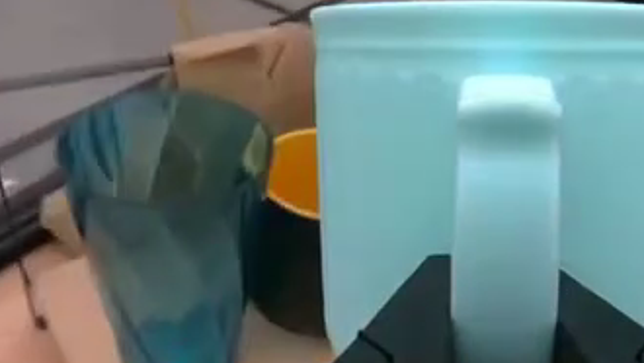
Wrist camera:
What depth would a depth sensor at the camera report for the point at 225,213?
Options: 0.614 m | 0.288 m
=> 0.288 m
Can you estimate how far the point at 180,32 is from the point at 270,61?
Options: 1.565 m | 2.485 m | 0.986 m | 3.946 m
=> 2.485 m
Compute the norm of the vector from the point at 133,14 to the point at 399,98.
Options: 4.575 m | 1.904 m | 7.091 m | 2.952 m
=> 2.952 m
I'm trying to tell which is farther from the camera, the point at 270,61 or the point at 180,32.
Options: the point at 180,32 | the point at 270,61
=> the point at 180,32
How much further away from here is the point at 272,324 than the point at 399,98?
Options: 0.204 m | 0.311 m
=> 0.311 m
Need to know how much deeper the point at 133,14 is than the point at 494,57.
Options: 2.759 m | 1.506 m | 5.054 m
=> 2.759 m
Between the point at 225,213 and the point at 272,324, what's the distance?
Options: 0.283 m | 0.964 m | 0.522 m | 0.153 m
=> 0.153 m
